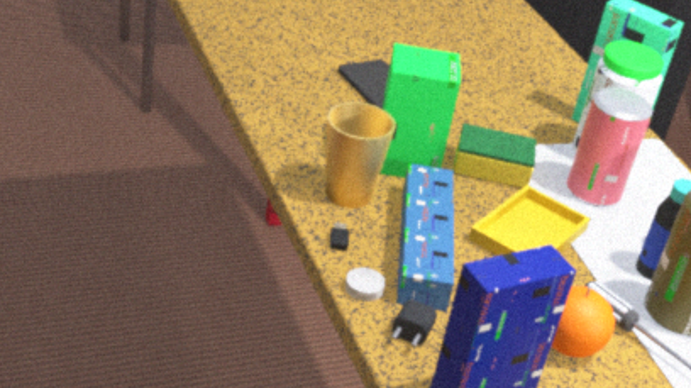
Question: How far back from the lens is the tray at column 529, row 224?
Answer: 1.23 meters

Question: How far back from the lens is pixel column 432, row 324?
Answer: 1.06 meters

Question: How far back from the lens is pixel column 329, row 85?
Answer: 1.43 meters

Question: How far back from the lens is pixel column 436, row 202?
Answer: 1.19 meters

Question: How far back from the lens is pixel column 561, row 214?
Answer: 1.25 meters

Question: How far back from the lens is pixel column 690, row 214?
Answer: 1.06 meters

